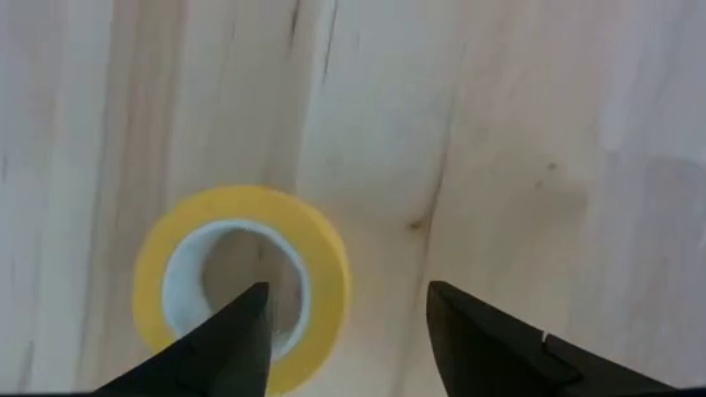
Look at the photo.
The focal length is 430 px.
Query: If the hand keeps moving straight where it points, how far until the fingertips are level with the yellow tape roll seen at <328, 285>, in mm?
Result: 9 millimetres.
